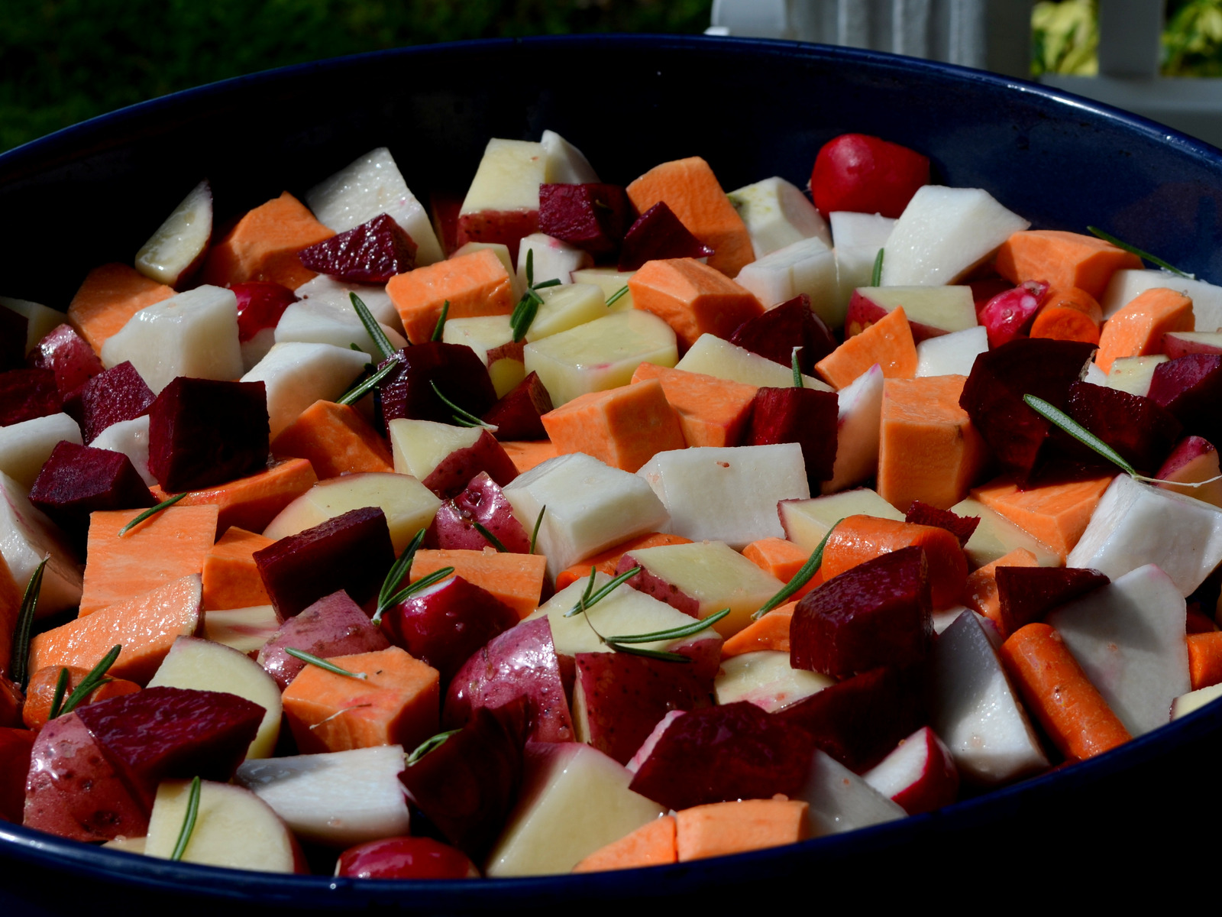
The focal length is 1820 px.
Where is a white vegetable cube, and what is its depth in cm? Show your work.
Pixel: (727, 489)
Edge pixels: (654, 492), (809, 487)
Size in the image = √((809 − 654)² + (492 − 487)²) = 155 px
Physical size ≈ 3.4 cm
Depth = focal length × physical size ÷ size in the image = 1820 × 3.4 ÷ 155 = 39.9 cm
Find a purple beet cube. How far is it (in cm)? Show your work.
Pixel: (328, 562)
Edge pixels: (264, 586), (389, 537)
Size in the image = √((389 − 264)² + (586 − 537)²) = 134 px
Physical size ≈ 2.8 cm
Depth = focal length × physical size ÷ size in the image = 1820 × 2.8 ÷ 134 = 38.0 cm
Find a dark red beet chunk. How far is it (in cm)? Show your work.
Pixel: (726, 757)
Edge pixels: (638, 772), (812, 745)
Size in the image = √((812 − 638)² + (772 − 745)²) = 176 px
Physical size ≈ 3.1 cm
Depth = focal length × physical size ÷ size in the image = 1820 × 3.1 ÷ 176 = 32.1 cm
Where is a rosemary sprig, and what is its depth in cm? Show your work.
Pixel: (26, 627)
Edge pixels: (16, 682), (43, 558)
Size in the image = √((43 − 16)² + (682 − 558)²) = 127 px
Physical size ≈ 2.6 cm
Depth = focal length × physical size ÷ size in the image = 1820 × 2.6 ÷ 127 = 37.3 cm
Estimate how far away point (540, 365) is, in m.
0.441
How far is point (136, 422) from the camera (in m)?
0.424
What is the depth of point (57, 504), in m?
0.404
